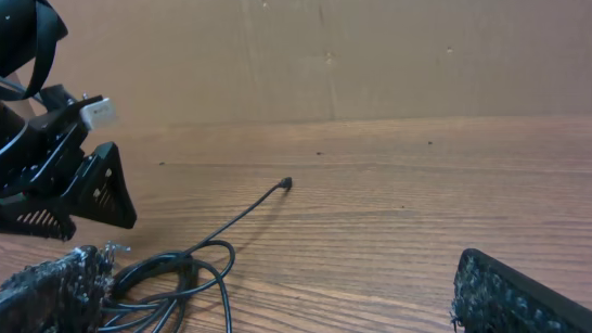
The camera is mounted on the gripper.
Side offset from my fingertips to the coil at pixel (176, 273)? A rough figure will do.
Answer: About 12 centimetres left, I think.
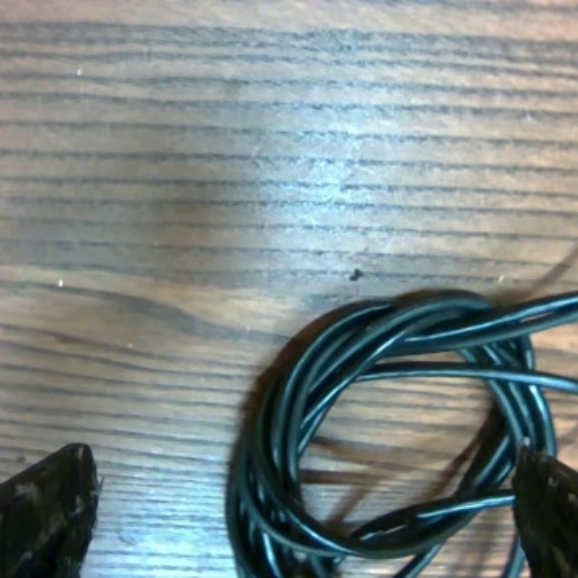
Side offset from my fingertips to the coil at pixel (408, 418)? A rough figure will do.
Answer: About 3 centimetres right, I think.
